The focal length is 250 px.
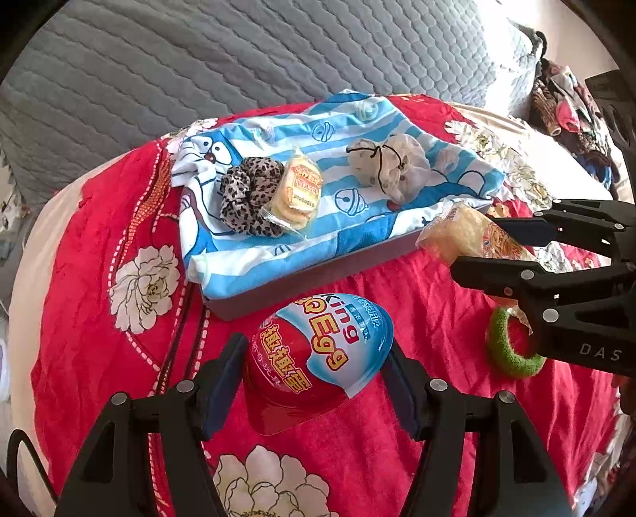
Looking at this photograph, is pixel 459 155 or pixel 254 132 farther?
pixel 254 132

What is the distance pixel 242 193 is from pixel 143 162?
0.23 metres

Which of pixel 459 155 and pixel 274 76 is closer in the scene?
pixel 459 155

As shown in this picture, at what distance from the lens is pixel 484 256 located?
0.11m

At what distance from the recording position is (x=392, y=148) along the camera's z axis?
0.23m

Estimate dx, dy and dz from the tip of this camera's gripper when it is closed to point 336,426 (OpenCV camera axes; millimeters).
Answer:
(15, 73, 17)

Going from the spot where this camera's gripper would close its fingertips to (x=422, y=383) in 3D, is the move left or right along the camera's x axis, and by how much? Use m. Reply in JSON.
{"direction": "right", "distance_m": 0.040}

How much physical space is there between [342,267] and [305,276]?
0.03 m

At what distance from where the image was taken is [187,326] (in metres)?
0.18

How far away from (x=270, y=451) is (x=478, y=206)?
11.36 inches

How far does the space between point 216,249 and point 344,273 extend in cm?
11.4

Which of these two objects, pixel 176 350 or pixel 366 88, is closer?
pixel 176 350

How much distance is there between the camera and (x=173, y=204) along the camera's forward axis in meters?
0.24

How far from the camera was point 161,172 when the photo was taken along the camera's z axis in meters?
0.28

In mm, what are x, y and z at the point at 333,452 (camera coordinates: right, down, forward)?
(13, 125, 138)

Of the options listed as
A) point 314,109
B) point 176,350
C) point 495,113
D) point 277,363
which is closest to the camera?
point 277,363

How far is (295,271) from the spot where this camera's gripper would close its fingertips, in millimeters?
53

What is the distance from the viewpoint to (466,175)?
22.6 centimetres

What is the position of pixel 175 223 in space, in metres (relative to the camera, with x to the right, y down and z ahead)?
(-0.151, -0.053, 0.233)

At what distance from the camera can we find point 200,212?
0.21 metres

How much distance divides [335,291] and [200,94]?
48.5 centimetres

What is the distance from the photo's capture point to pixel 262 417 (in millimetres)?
92

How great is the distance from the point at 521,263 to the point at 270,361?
4.75 inches

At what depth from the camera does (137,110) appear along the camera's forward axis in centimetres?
31.9

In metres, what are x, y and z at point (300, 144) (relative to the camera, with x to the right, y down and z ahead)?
(-0.020, -0.177, 0.309)

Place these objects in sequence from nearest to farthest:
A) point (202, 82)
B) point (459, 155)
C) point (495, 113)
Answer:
point (459, 155), point (202, 82), point (495, 113)

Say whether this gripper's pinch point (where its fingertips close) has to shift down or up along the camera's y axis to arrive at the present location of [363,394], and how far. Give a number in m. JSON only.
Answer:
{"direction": "down", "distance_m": 0.053}
